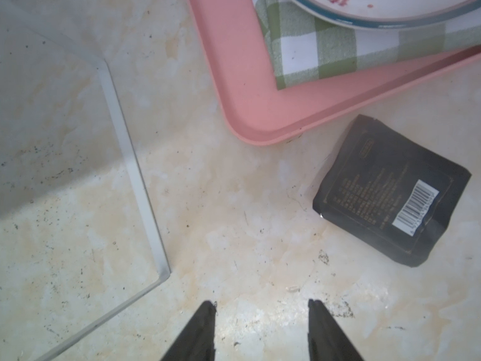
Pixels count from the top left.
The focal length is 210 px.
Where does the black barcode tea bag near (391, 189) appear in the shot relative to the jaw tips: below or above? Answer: Above
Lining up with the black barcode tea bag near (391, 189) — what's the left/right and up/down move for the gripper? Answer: 9.1 cm right / 1.8 cm up
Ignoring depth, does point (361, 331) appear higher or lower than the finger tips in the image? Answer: Lower
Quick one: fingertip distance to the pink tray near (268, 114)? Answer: Approx. 12.7 cm
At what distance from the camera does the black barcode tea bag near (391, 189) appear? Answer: Approx. 15.1 cm
